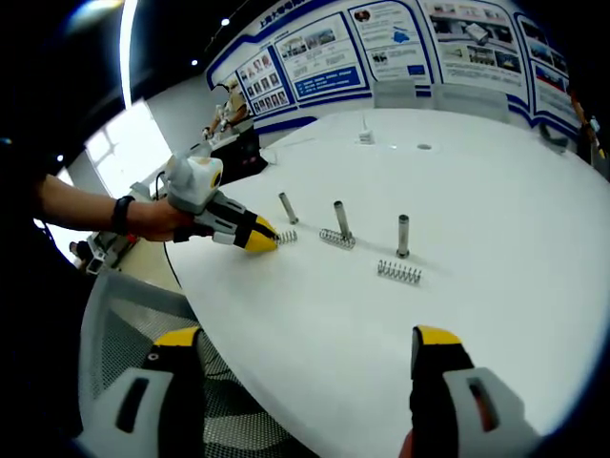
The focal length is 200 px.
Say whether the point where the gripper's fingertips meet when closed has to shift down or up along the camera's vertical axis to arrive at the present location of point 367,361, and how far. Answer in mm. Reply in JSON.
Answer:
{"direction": "down", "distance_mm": 54}

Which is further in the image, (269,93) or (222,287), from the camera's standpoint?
(269,93)

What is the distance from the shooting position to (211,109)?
3.586 metres

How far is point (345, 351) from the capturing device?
0.168 m

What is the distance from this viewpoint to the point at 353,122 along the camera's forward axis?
2.524 feet

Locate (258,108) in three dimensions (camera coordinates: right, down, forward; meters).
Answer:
(-0.892, -2.303, 3.001)

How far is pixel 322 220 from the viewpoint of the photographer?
326 mm

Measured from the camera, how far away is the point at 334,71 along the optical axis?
1.780 metres

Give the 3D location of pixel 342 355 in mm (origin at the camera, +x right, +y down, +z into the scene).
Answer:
(33, 114, 166)

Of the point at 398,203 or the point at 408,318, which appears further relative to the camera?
the point at 398,203

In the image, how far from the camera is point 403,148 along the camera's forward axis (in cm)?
44.3

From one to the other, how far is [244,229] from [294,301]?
126mm

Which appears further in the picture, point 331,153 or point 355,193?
point 331,153

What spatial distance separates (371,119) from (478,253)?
77.1 cm

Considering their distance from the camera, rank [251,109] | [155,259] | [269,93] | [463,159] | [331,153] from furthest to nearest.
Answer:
1. [251,109]
2. [269,93]
3. [155,259]
4. [331,153]
5. [463,159]

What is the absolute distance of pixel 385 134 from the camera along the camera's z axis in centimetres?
55.7

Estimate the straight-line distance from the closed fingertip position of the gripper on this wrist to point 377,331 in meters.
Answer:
0.086

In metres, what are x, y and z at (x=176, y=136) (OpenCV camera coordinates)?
(-2.834, -2.143, 3.246)

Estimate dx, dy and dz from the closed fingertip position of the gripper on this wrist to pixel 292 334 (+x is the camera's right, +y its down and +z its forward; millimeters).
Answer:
(-22, 44, 73)

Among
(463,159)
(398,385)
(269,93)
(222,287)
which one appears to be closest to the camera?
(398,385)

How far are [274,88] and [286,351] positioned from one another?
336.5 cm

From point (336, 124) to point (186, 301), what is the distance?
88.8cm

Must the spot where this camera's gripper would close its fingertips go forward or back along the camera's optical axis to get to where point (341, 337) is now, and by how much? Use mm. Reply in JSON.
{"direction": "forward", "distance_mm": 55}

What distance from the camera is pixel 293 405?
139 mm

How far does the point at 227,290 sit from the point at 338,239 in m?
0.182

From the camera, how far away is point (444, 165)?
33.7 centimetres

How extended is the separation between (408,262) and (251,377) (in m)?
0.221
